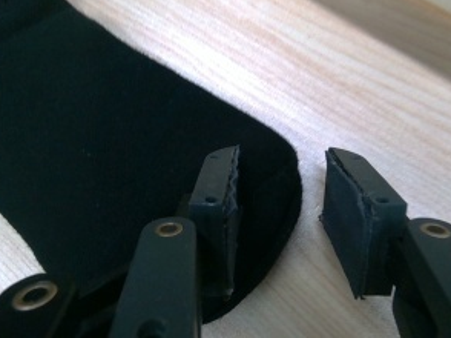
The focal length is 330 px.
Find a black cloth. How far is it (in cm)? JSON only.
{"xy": [72, 128], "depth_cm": 12.3}
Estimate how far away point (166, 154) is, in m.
0.11
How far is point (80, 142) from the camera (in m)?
0.12
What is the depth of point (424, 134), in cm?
11.9
